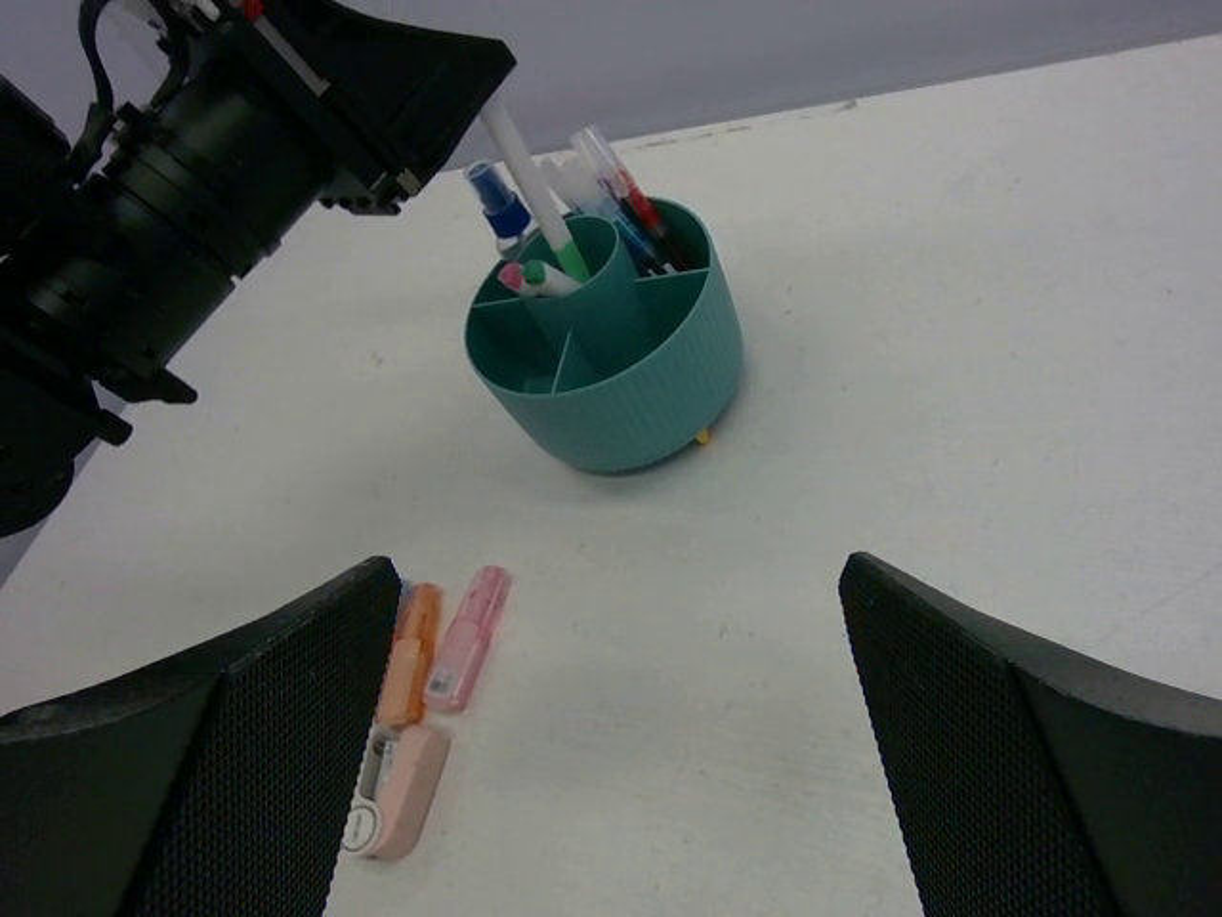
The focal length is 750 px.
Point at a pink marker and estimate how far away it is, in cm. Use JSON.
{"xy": [464, 648], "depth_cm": 41.3}
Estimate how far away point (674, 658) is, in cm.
37.9
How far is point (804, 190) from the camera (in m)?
0.533
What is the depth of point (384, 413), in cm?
56.9
